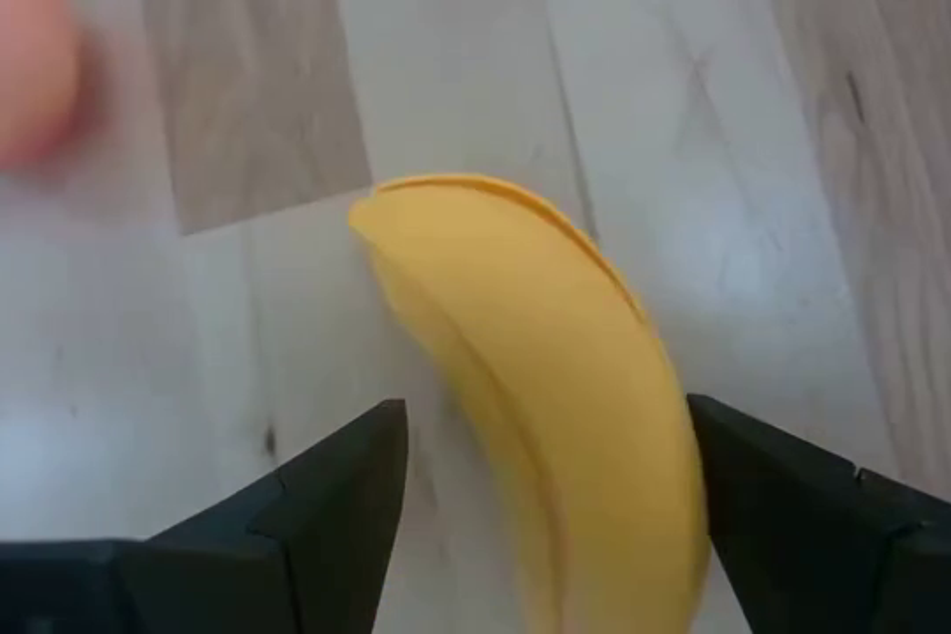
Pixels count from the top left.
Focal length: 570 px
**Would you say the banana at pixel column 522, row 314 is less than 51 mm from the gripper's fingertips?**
yes

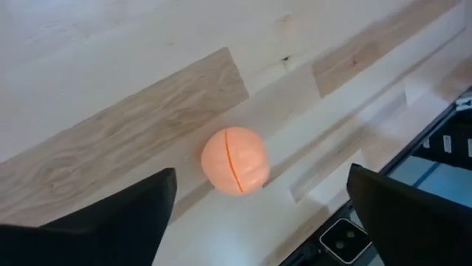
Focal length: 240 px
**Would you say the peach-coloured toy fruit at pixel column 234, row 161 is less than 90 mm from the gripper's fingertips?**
yes

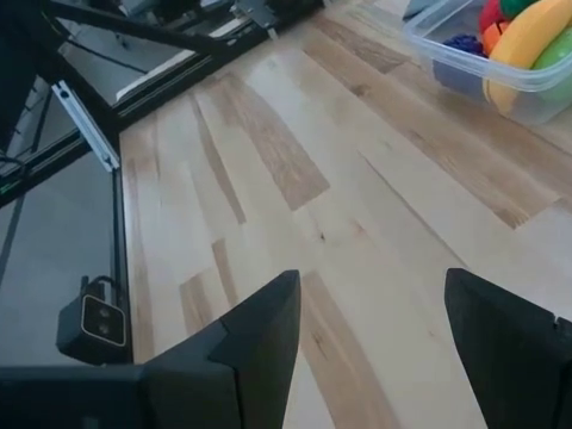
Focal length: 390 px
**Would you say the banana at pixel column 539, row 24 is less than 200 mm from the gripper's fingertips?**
no

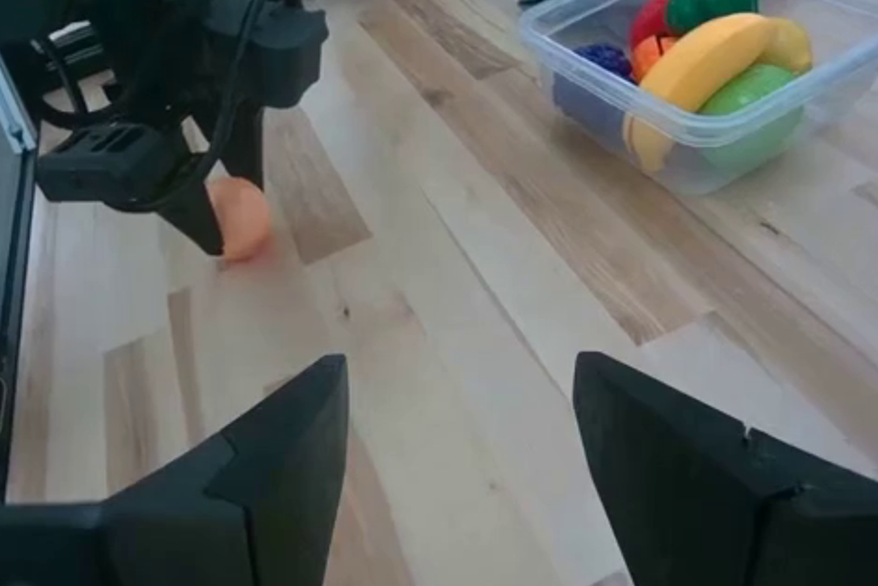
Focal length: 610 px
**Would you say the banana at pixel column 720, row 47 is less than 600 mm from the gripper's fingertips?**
yes

